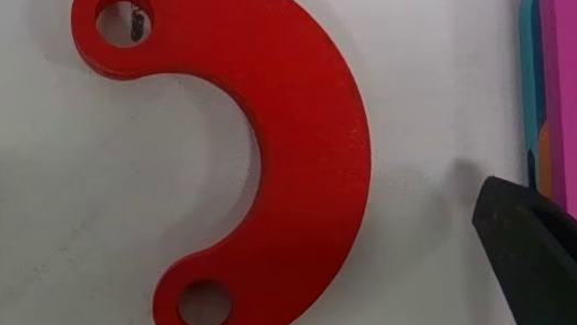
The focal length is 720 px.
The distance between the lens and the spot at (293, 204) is 125 mm.
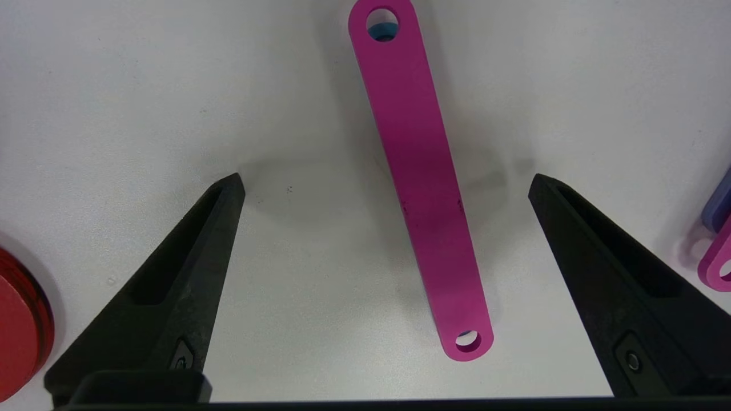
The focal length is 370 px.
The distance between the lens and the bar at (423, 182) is 119 mm.
